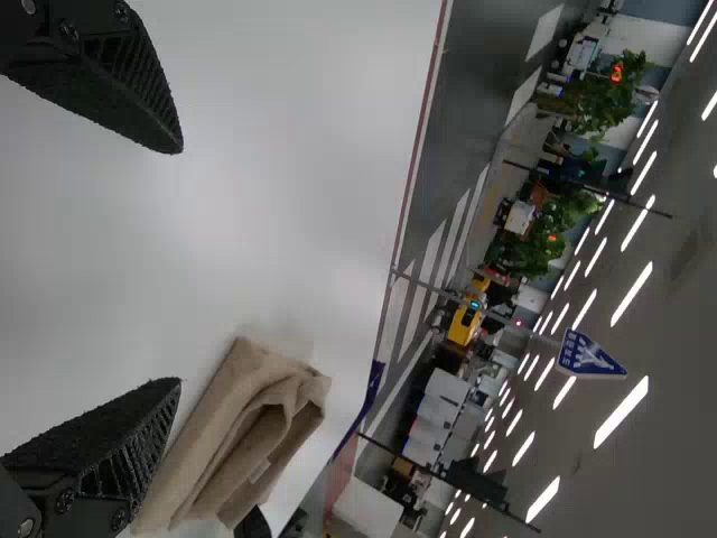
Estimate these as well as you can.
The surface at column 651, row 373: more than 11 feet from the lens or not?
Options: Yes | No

Yes

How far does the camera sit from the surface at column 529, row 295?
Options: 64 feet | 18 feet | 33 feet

33 feet

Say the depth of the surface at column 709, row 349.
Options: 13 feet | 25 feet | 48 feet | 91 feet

13 feet

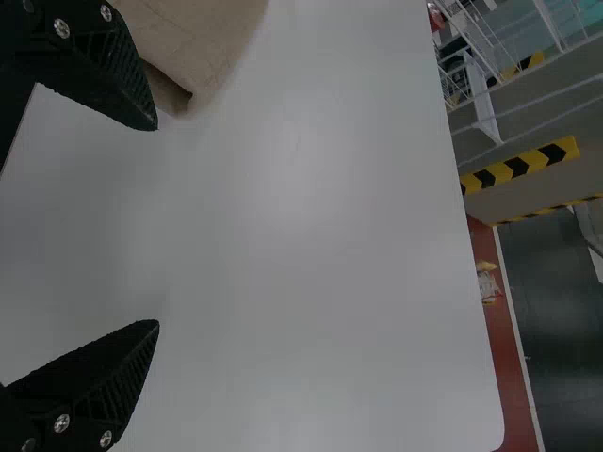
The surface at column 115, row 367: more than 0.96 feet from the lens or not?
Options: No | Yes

No

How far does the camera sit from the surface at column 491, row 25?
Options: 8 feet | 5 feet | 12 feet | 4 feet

8 feet

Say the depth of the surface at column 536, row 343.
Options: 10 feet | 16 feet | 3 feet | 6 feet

10 feet

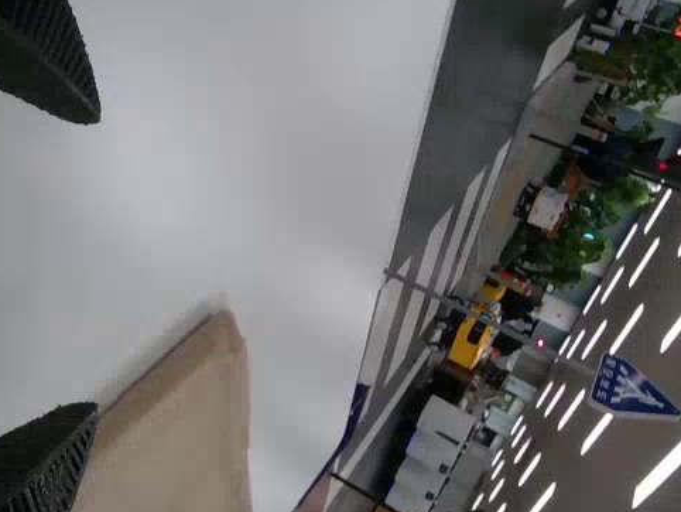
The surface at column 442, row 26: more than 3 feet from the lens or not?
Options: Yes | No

No

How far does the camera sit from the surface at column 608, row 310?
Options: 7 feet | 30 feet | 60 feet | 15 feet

30 feet

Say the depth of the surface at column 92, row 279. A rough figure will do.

1 foot

